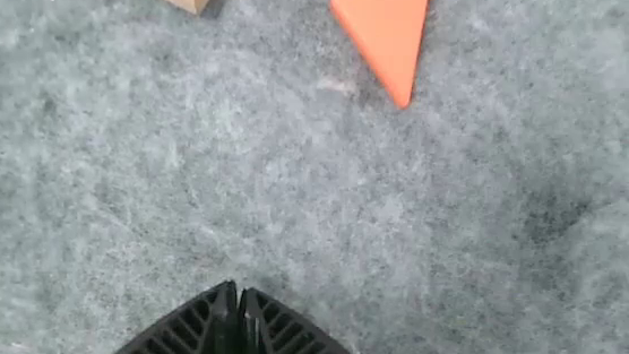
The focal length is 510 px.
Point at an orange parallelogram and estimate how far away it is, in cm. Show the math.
Pixel: (386, 5)
Opposite edges: (333, 13), (422, 28)
Apparent size = √((422 - 333)² + (28 - 13)²) = 90 px
True size ≈ 2.8 cm
Depth = focal length · true size / apparent size = 510 · 2.8 / 90 = 15.9 cm
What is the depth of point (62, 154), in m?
0.16
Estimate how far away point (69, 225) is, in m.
0.16
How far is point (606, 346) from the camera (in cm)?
16.2
